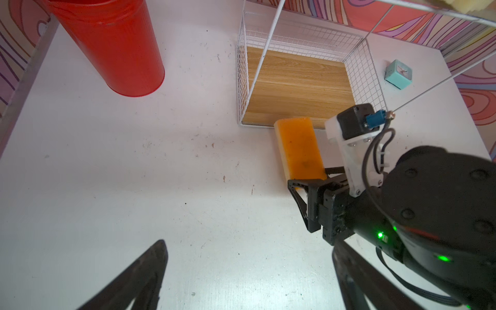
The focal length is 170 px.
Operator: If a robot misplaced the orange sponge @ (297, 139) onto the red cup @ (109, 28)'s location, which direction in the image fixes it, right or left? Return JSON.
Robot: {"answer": "right"}
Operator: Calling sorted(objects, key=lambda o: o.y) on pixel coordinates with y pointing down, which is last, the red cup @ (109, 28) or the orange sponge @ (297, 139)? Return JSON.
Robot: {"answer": "the orange sponge"}
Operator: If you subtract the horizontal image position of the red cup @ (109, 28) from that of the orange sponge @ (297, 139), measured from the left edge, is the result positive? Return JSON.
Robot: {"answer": "yes"}
